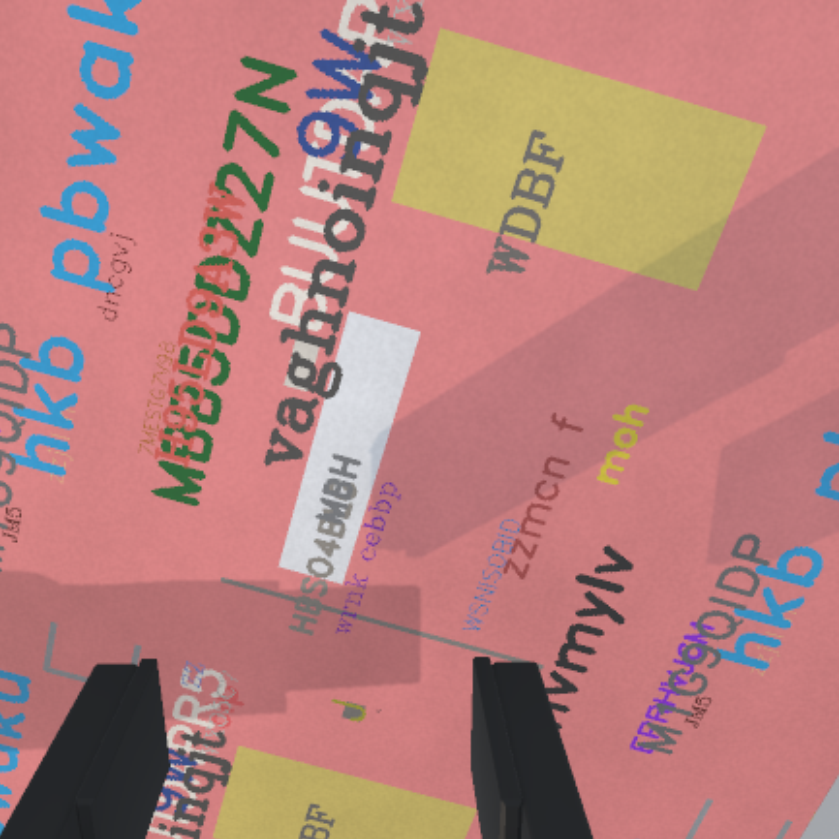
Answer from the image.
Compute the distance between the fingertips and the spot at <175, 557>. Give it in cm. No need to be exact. roughly 4 cm
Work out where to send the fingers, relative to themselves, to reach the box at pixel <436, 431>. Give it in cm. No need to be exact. right by 2 cm, up by 4 cm and forward by 2 cm
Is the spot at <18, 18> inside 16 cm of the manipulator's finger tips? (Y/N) Y
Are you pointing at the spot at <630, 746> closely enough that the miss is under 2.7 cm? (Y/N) N
